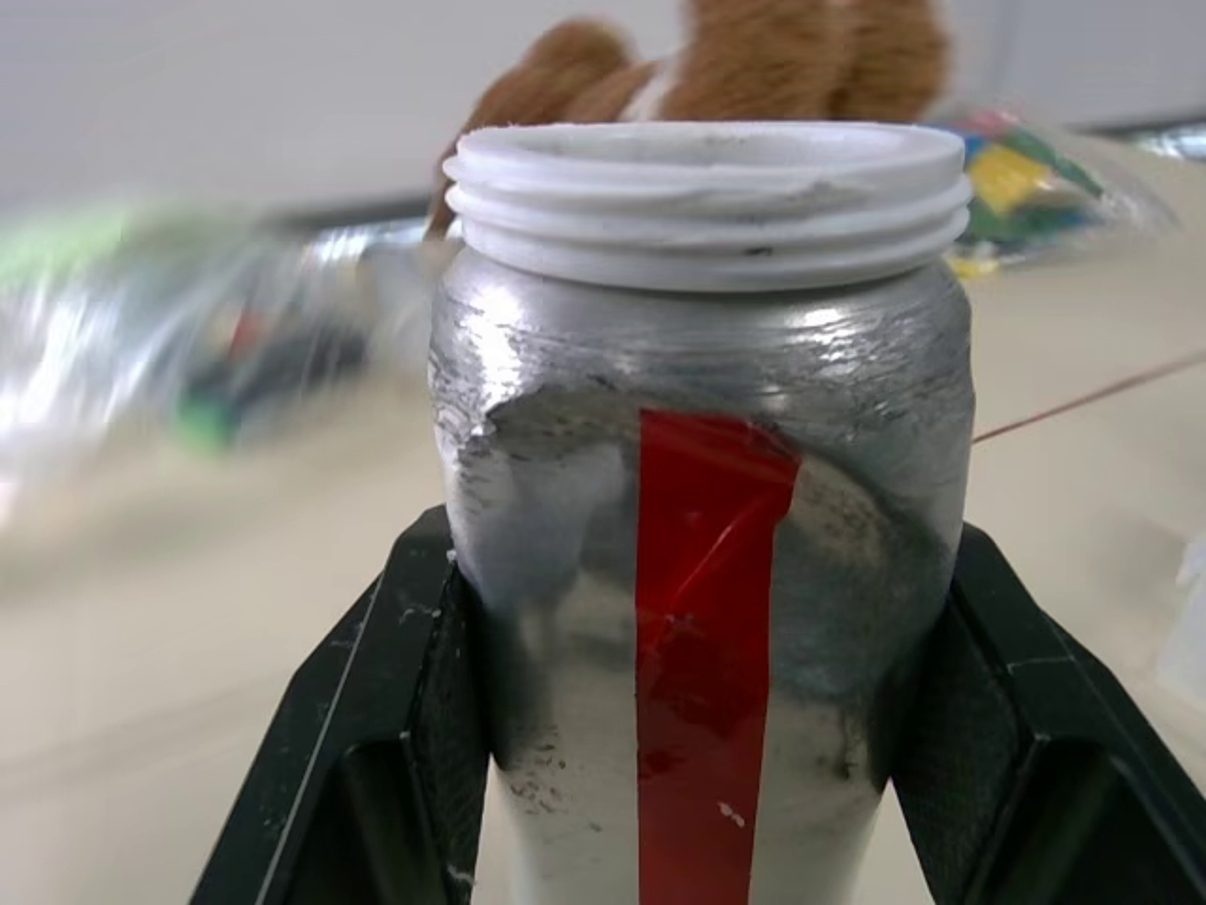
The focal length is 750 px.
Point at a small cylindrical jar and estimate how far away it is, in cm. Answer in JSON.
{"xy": [701, 376], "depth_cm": 5.5}
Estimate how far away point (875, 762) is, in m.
0.072
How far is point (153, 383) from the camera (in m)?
0.273
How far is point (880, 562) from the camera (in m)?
0.060
